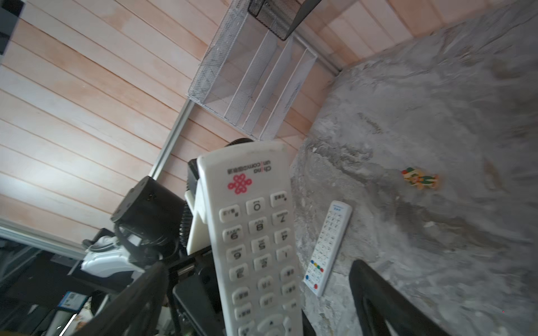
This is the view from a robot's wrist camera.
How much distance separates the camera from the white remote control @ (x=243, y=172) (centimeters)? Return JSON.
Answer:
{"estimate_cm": 9.2}
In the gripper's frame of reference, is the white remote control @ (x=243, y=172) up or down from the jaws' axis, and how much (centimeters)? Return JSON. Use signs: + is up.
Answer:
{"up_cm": 4.3}
